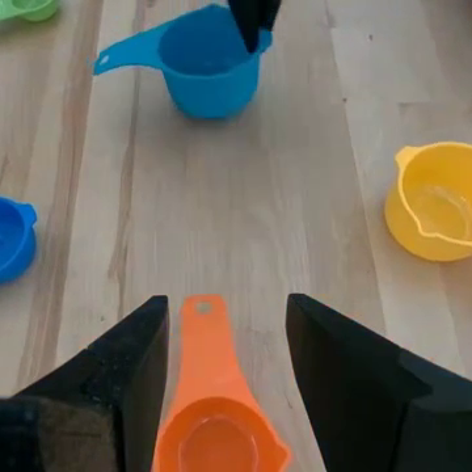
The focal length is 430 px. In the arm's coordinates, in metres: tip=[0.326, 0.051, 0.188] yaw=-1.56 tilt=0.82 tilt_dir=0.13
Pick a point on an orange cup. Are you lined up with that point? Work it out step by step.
Orange cup: at (216, 437)
Going straight down, the gripper lands at: (237, 386)
Offset right in the picture ≈ -0.015 m
Offset up in the picture ≈ -0.026 m
Picture right, in the arm's axes = (cos(yaw), sin(yaw)) = (cos(-1.56), sin(-1.56)) = (0.011, -1.000)
Picture up, in the arm's axes = (-sin(yaw), cos(yaw)) = (1.000, 0.011)
Move = offset right × picture right + offset up × picture up = -0.015 × (0.011, -1.000) + (-0.026) × (1.000, 0.011) = (-0.026, 0.015) m
New position = tip + move = (0.326, 0.051) + (-0.026, 0.015) = (0.300, 0.066) m
Distance to move = √((-0.026)² + 0.015²) = 0.030 m
Lined up (within 0.02 m)? 0.030 ≥ 0.02, so no
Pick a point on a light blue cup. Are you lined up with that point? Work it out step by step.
Light blue cup: at (190, 47)
Going straight down, the gripper lands at: (237, 386)
Offset right in the picture ≈ -0.024 m
Offset up in the picture ≈ 0.271 m
Picture right, in the arm's axes = (cos(yaw), sin(yaw)) = (cos(-1.56), sin(-1.56)) = (0.011, -1.000)
Picture up, in the arm's axes = (-sin(yaw), cos(yaw)) = (1.000, 0.011)
Move = offset right × picture right + offset up × picture up = -0.024 × (0.011, -1.000) + 0.271 × (1.000, 0.011) = (0.271, 0.027) m
New position = tip + move = (0.326, 0.051) + (0.271, 0.027) = (0.597, 0.078) m
Distance to move = √(0.271² + 0.027²) = 0.272 m
Lined up (within 0.02 m)? 0.272 ≥ 0.02, so no
